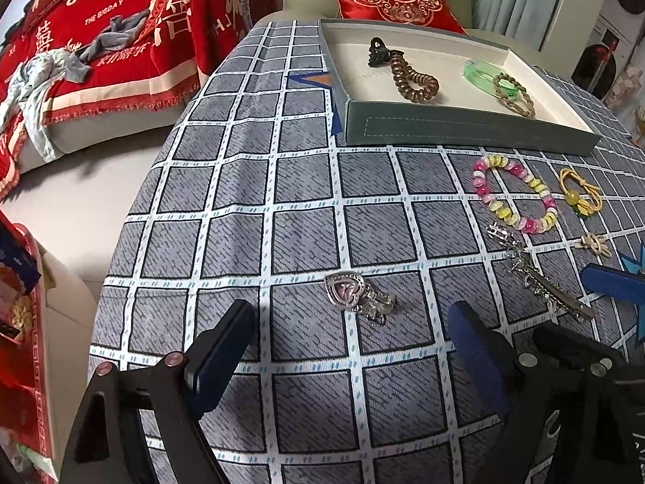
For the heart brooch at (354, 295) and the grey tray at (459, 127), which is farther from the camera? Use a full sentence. Seen from the camera, of the heart brooch at (354, 295) and the grey tray at (459, 127) the further one is the grey tray.
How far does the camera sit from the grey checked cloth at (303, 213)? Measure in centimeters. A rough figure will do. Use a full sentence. The grey checked cloth at (303, 213) appears at a camera distance of 15 cm.
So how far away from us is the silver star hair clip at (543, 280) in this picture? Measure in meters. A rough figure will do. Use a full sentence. The silver star hair clip at (543, 280) appears at a camera distance of 0.13 m.
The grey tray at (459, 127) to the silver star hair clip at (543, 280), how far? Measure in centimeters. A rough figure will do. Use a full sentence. distance from the grey tray at (459, 127) to the silver star hair clip at (543, 280) is roughly 12 cm
